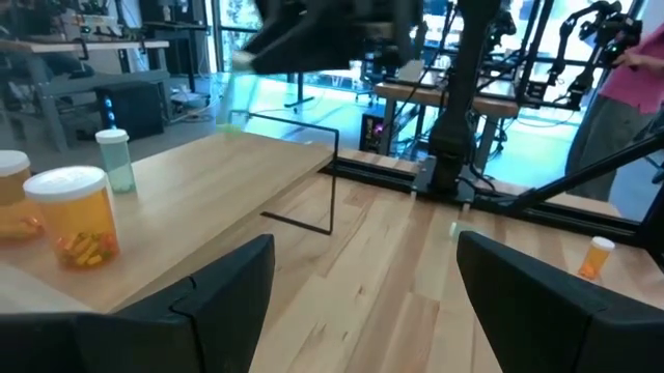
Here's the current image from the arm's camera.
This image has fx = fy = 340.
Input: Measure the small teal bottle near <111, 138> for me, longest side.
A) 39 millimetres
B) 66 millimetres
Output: B
